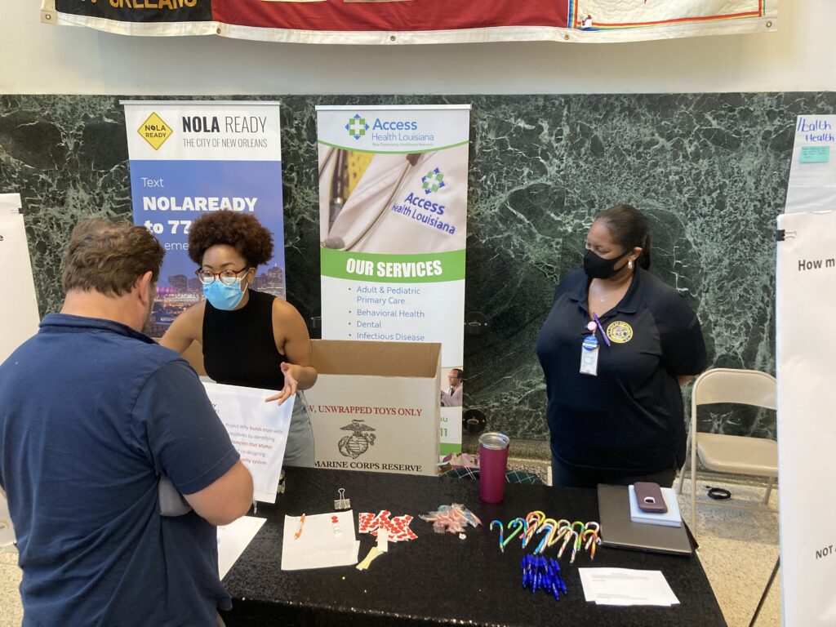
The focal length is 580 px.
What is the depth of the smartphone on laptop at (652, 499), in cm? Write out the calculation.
Edges: (634, 484), (667, 512)
Real size ≈ 11.6 cm
Size in the image = √((667 - 634)² + (512 - 484)²) = 43 px
Depth = focal length × real size / size in the image = 580 × 11.6 / 43 = 156.5 cm
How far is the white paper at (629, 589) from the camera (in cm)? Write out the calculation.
Edges: (581, 586), (670, 587)
Real size ≈ 20.1 cm
Size in the image = √((670 - 581)² + (587 - 586)²) = 89 px
Depth = focal length × real size / size in the image = 580 × 20.1 / 89 = 131.0 cm
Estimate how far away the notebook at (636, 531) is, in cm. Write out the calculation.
Edges: (599, 524), (688, 534)
Real size ≈ 22.9 cm
Size in the image = √((688 - 599)² + (534 - 524)²) = 90 px
Depth = focal length × real size / size in the image = 580 × 22.9 / 90 = 147.6 cm
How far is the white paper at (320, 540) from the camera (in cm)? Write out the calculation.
Edges: (282, 543), (359, 543)
Real size ≈ 19.2 cm
Size in the image = 359 - 282 = 77 px
Depth = focal length × real size / size in the image = 580 × 19.2 / 77 = 144.6 cm
